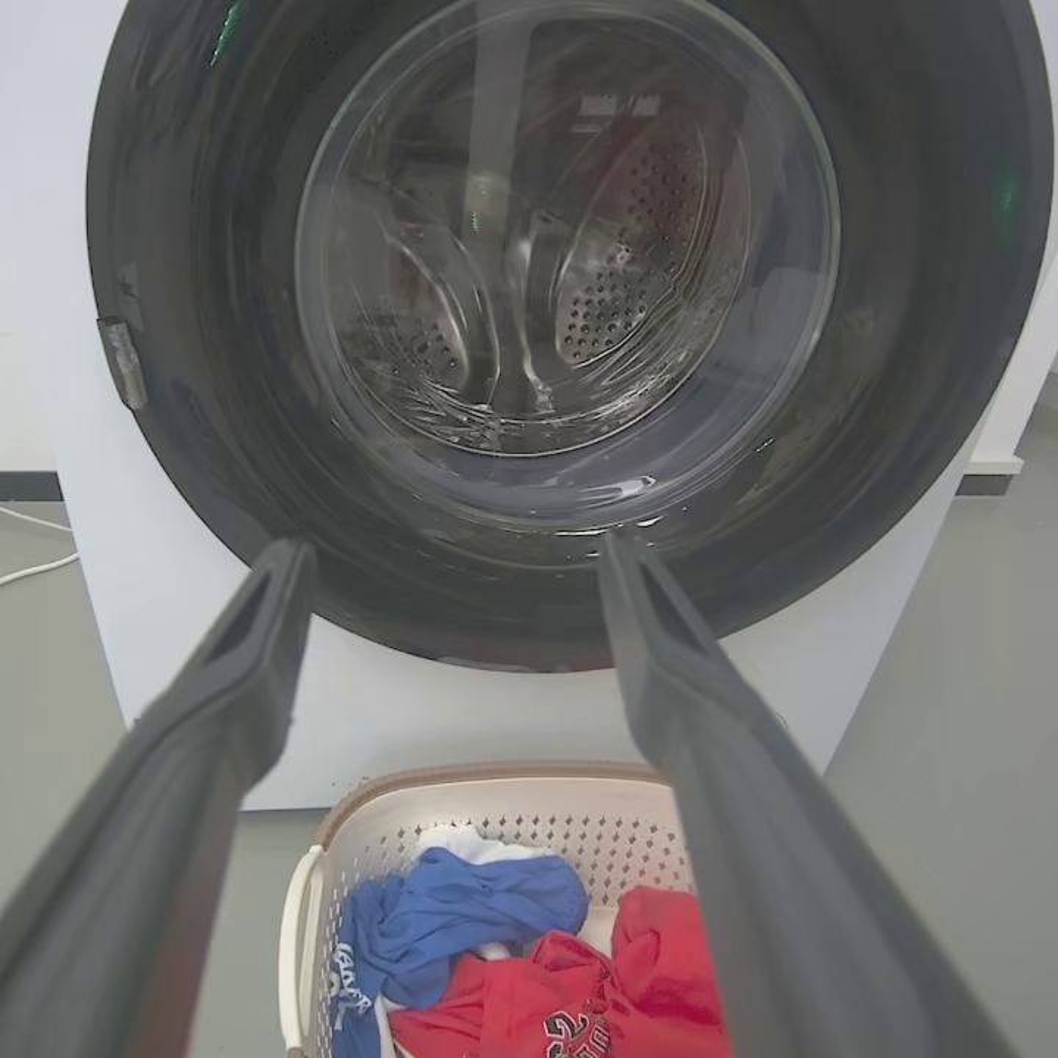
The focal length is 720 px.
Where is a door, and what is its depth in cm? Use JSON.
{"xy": [936, 293], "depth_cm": 38.6}
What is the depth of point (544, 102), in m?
0.388
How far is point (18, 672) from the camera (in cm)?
80.4
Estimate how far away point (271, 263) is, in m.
0.390
